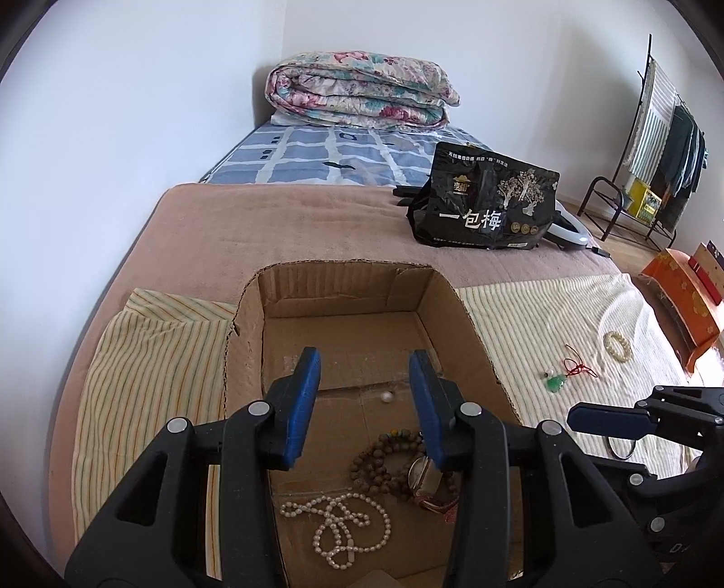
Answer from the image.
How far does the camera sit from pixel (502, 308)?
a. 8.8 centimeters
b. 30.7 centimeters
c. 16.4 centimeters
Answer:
b. 30.7 centimeters
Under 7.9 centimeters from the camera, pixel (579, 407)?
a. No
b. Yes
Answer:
a. No
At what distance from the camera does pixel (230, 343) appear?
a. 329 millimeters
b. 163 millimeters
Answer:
b. 163 millimeters
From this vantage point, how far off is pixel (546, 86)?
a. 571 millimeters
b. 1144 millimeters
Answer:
b. 1144 millimeters
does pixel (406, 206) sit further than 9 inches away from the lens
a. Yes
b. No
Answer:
a. Yes
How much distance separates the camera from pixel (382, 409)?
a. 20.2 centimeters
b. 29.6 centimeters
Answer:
a. 20.2 centimeters
